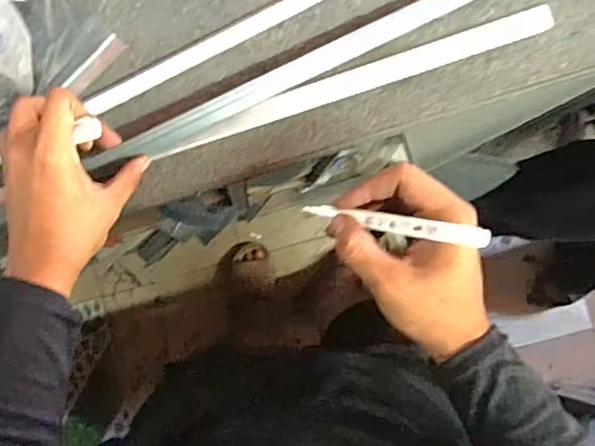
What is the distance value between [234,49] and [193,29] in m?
0.04

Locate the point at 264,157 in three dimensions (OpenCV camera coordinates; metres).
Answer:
(-0.034, -0.056, 0.499)

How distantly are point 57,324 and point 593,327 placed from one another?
1.66m

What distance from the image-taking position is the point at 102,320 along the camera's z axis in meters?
1.54

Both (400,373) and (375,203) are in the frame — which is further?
(400,373)

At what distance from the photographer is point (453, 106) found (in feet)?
1.69

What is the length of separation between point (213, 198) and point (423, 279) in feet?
2.06

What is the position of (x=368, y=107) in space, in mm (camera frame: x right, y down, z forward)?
(53, -96, 505)

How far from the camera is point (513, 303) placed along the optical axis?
1722 mm

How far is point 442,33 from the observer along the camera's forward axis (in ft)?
1.72

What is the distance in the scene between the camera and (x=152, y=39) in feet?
1.63

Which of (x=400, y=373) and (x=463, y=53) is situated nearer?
(x=463, y=53)

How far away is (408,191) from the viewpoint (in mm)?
402

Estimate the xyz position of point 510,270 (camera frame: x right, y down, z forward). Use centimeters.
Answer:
(56.8, 14.4, 169.9)

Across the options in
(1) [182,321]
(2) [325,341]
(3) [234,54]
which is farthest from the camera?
(1) [182,321]

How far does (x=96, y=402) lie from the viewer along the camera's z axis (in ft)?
4.99

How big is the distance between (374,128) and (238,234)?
1.13m

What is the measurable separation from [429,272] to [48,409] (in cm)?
29.4

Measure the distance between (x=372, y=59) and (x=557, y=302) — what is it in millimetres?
1370

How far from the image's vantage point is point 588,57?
539 millimetres

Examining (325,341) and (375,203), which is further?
(325,341)

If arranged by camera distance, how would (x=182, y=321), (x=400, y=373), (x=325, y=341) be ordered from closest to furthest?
1. (x=400, y=373)
2. (x=325, y=341)
3. (x=182, y=321)

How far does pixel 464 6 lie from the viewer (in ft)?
1.73
